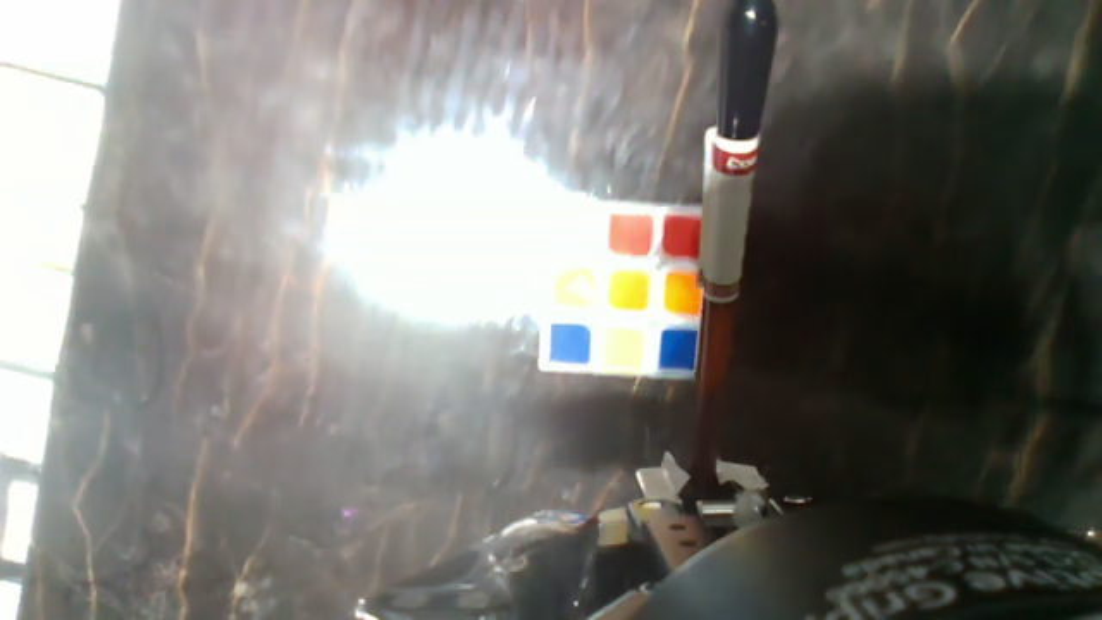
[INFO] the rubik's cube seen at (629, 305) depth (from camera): 25.5 cm
